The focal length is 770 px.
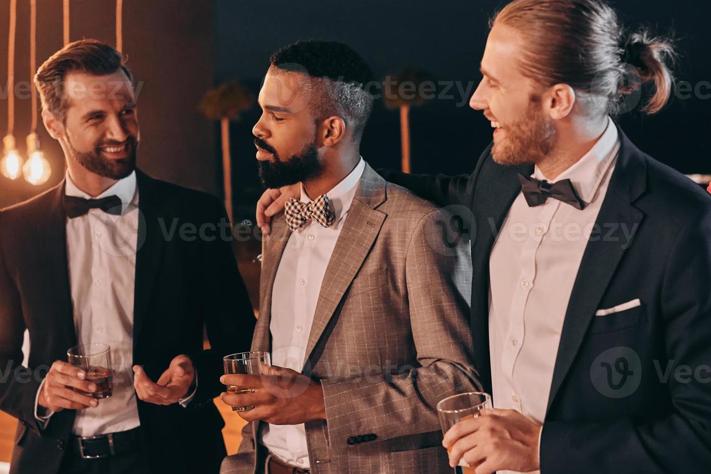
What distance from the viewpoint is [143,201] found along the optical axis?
225 centimetres

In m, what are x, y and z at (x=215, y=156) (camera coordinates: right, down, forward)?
(-1.00, -0.58, 5.47)

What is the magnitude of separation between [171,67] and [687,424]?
4833mm

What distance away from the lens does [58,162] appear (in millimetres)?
6823

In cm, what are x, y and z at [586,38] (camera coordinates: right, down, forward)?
(45, -39, 153)

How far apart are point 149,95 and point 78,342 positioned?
3645mm

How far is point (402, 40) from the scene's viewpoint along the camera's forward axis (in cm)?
471

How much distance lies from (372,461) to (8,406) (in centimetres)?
105

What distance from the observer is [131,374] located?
207 cm

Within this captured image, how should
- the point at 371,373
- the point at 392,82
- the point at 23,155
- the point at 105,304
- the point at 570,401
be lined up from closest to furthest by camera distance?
the point at 570,401 → the point at 371,373 → the point at 105,304 → the point at 392,82 → the point at 23,155

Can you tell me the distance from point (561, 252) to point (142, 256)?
3.88 feet

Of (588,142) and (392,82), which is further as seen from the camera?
(392,82)

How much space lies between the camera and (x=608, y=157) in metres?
1.57

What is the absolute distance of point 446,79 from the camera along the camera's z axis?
465 centimetres

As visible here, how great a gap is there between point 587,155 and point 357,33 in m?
3.49

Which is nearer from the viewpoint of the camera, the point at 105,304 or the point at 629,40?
the point at 629,40

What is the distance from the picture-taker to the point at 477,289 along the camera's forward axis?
167 cm

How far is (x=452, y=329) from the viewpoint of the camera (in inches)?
67.5

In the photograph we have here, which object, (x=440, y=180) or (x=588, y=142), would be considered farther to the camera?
(x=440, y=180)

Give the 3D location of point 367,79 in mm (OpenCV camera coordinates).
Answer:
(32, -411, 2016)

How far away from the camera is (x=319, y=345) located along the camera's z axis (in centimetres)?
181

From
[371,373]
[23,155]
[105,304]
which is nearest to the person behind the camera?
[371,373]

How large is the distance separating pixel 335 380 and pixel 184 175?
12.2 ft
